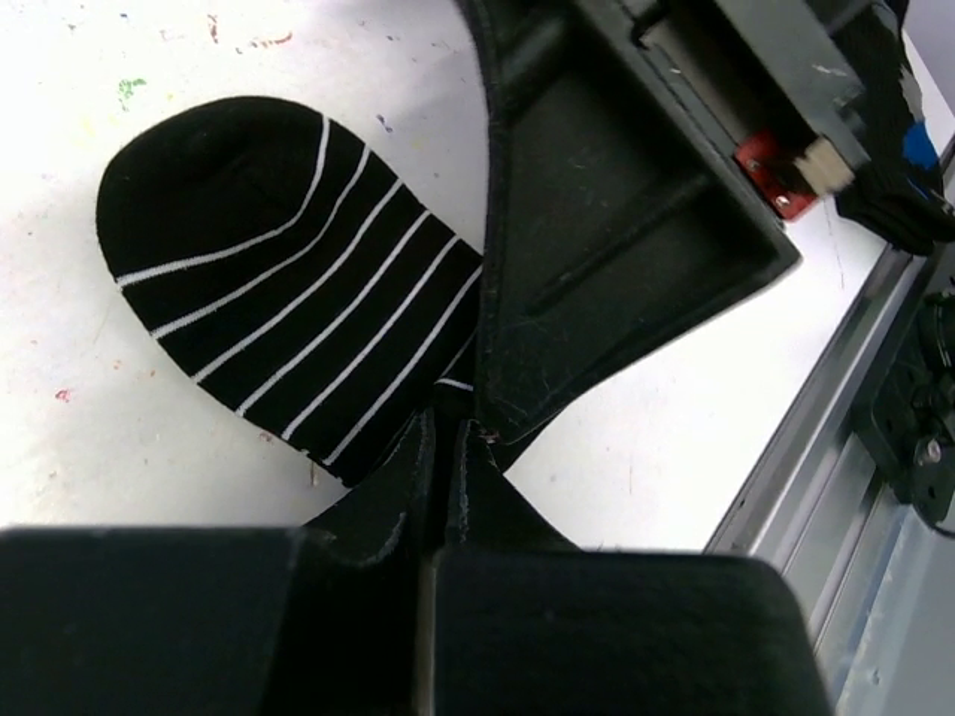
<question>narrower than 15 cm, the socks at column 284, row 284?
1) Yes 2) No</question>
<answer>1</answer>
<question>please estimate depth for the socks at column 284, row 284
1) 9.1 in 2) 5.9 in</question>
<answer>2</answer>
